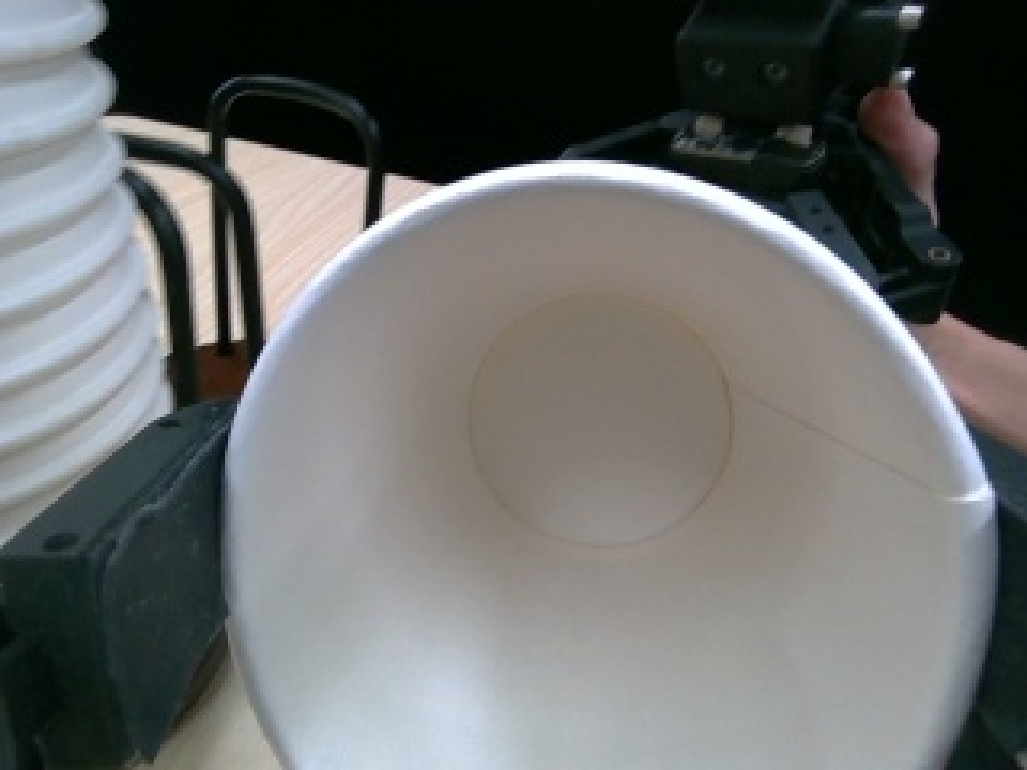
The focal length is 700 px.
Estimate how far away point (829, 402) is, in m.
0.076
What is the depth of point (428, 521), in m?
0.100
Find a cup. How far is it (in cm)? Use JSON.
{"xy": [601, 482], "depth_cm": 10.7}
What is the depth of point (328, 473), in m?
0.086
